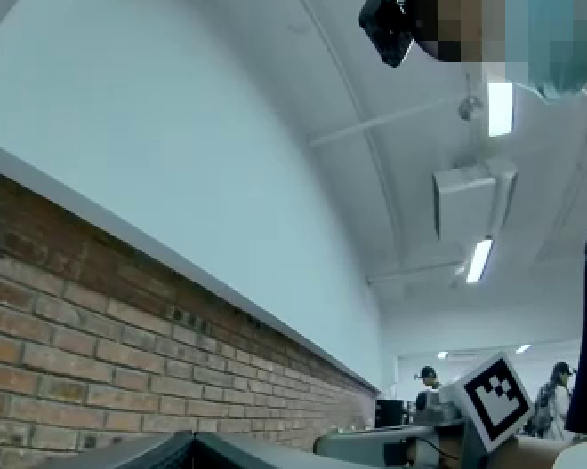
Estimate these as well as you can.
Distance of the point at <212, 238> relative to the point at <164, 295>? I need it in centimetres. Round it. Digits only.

24

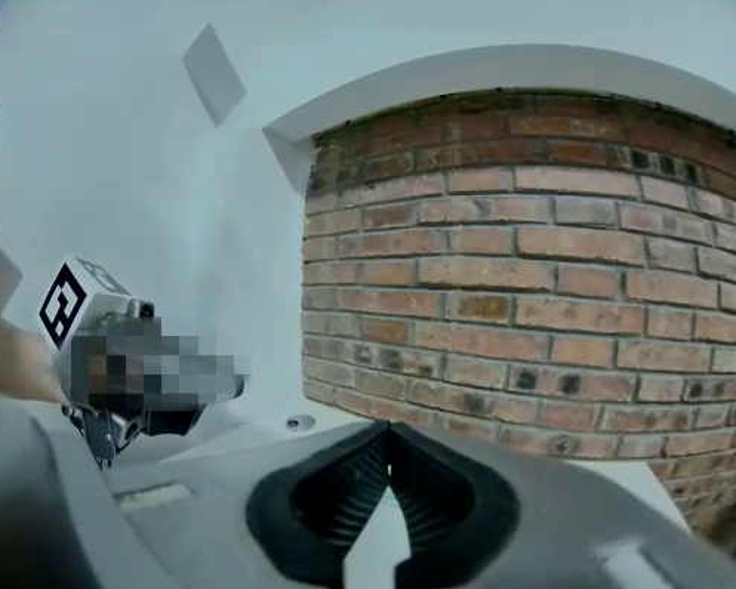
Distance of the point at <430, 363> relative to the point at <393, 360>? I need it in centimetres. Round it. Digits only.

8

